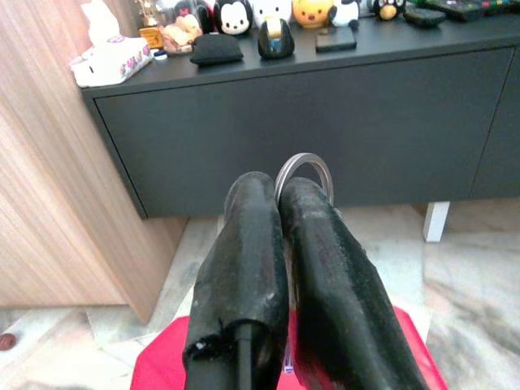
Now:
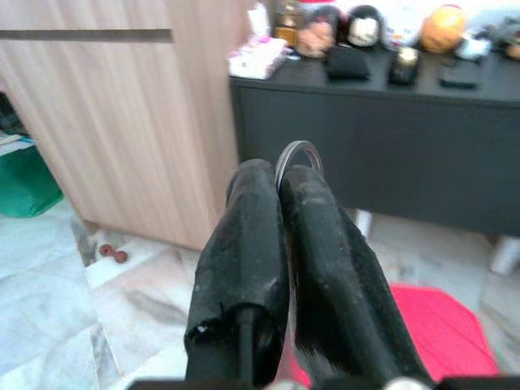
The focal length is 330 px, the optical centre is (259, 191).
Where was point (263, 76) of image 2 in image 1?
[121, 80]
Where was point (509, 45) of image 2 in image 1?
[381, 7]
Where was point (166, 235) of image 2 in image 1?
[57, 297]
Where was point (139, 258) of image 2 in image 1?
[32, 336]
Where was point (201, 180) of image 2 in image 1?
[70, 220]
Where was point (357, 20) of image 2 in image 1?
[223, 6]
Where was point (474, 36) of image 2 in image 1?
[344, 2]
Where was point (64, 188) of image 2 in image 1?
out of view
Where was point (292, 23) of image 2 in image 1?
[155, 21]
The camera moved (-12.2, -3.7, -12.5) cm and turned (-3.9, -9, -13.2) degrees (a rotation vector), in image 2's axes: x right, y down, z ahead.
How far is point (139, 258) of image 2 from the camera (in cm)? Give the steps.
Match in image 1: (32, 336)
Lens distortion: small
Corrected for the turn = (32, 336) rotated by (3.9, 9, 13.2) degrees = (84, 255)
Parallax in x = 84 - 139 = -55 px
Pixels from centre = 84 - 259 = -175 px
Depth = (focal length · move right - pixels from centre · move ahead) / parallax = (330 · (-12.2) - (-175) · (-12.5)) / (-55) = (-4026 - 2187.5) / (-55) = -6213.5 / (-55) = 113.0 cm
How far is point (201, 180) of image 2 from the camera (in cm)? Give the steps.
Match in image 1: (70, 220)
Lens distortion: small
Corrected for the turn = (70, 220) rotated by (3.9, 9, 13.2) degrees = (134, 161)
Parallax in x = 134 - 201 = -67 px
Pixels from centre = 134 - 259 = -125 px
Depth = (focal length · move right - pixels from centre · move ahead) / parallax = (330 · (-12.2) - (-125) · (-12.5)) / (-67) = (-4026 - 1562.5) / (-67) = -5588.5 / (-67) = 83.4 cm
